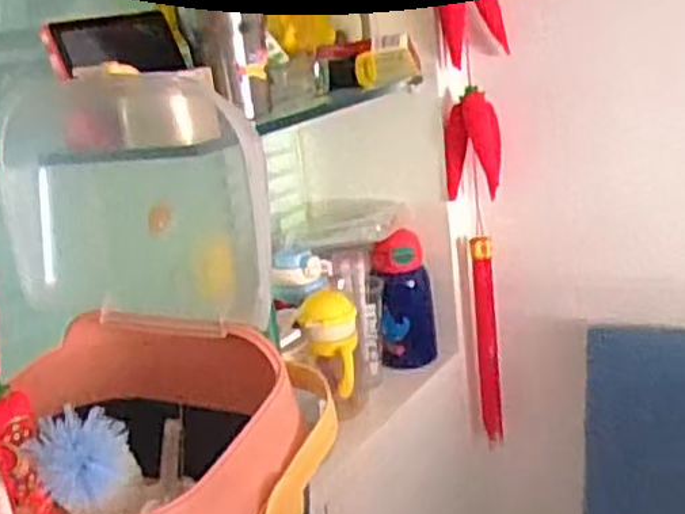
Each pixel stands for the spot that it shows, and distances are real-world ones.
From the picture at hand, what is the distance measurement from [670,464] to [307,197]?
62.6cm

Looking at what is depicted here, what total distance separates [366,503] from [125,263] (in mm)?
404

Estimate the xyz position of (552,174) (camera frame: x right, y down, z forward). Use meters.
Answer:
(0.312, -0.123, 1.296)

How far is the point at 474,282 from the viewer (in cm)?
122.0

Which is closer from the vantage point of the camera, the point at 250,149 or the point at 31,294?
the point at 250,149

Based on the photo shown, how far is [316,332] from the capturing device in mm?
1009

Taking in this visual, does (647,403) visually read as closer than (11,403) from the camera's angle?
No

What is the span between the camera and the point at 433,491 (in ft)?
3.89

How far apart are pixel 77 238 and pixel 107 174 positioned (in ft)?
0.27

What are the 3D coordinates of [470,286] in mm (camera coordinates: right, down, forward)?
(181, 43, 1228)

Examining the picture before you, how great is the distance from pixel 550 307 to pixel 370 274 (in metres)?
0.33

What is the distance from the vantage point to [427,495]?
117.4 centimetres

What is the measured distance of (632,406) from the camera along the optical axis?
1176 millimetres

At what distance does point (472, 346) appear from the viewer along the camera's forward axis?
1245 millimetres

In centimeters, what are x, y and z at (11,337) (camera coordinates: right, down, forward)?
(-33.3, 8.0, 82.6)

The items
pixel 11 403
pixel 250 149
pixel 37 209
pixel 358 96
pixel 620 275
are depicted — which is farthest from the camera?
pixel 620 275

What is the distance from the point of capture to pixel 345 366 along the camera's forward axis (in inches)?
40.13

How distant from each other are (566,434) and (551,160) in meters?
0.43

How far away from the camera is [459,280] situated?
1.23 m

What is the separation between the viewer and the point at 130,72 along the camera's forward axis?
68.3cm

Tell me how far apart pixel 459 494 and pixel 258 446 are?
66.3 centimetres

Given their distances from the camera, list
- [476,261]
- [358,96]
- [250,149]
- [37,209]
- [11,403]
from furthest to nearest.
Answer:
[476,261] → [358,96] → [37,209] → [250,149] → [11,403]

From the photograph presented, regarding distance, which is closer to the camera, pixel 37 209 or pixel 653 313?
pixel 37 209
